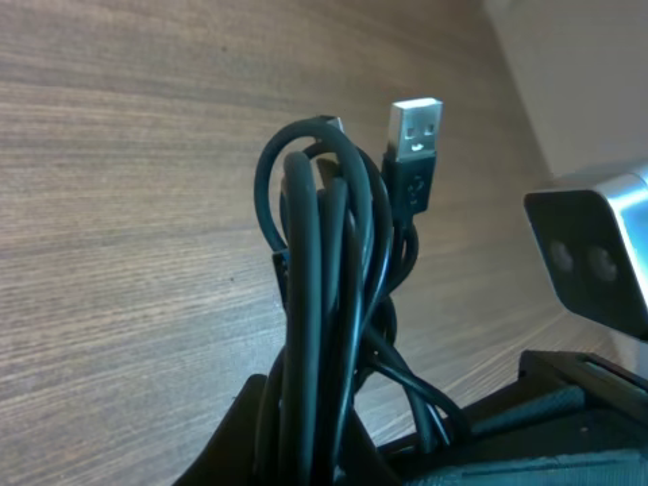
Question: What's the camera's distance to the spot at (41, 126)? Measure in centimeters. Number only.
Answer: 23.8

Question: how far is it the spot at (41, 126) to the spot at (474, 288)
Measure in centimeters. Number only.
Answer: 42.2

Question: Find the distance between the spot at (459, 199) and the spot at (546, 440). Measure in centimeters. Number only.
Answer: 43.5

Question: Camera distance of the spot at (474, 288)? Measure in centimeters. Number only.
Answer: 48.3

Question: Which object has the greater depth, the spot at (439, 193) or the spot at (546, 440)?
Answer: spot at (439, 193)

